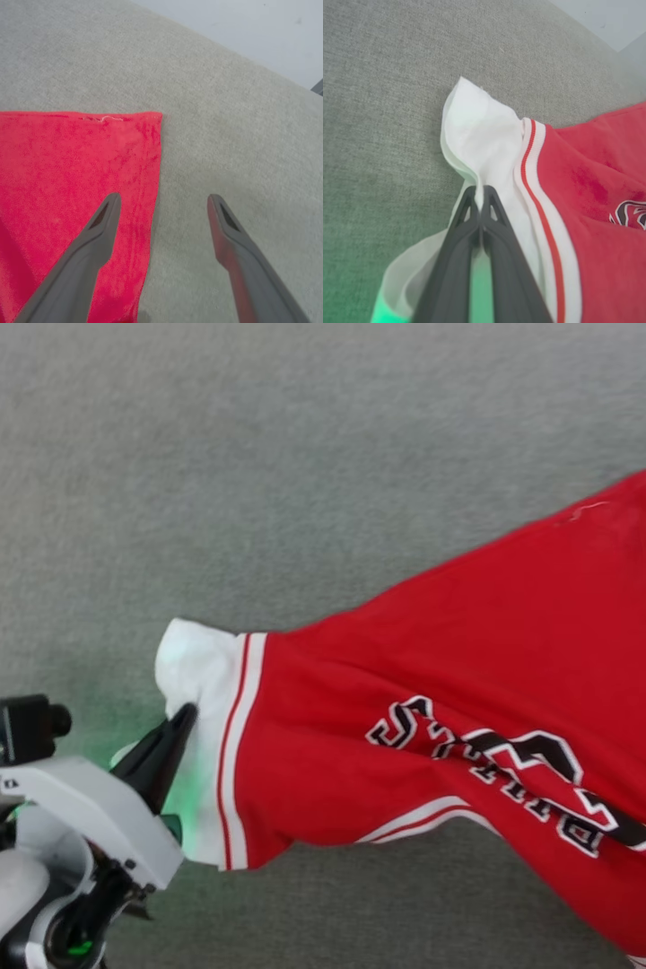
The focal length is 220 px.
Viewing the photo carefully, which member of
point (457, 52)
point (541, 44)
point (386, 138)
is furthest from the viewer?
point (541, 44)

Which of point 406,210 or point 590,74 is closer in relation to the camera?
point 406,210

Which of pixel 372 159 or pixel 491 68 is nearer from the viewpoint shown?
pixel 372 159

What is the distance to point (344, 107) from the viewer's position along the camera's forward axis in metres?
0.12

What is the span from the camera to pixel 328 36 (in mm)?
120

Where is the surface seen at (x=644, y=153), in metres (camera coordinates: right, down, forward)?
(0.195, -0.010, 0.266)

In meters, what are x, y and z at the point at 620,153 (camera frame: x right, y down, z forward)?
(0.142, -0.009, 0.230)

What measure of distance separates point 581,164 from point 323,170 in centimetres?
17.9

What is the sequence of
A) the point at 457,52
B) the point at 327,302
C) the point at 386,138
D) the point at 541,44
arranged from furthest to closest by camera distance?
the point at 541,44 > the point at 457,52 > the point at 386,138 > the point at 327,302

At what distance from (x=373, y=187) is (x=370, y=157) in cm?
1.6

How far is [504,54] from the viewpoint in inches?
7.59

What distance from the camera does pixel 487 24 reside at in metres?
0.20

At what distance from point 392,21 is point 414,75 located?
0.155 ft

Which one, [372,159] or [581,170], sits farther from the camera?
[581,170]

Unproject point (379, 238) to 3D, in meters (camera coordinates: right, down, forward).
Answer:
(-0.050, 0.037, 0.105)

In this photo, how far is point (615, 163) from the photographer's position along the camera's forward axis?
0.22 meters

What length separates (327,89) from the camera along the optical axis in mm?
114

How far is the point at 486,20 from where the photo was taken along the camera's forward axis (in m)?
0.20

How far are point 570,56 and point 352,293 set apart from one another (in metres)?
0.28

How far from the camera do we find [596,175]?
0.626 feet

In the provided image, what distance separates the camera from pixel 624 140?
25.1cm

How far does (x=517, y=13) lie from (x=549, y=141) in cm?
15.3

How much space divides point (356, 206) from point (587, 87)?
0.25 metres
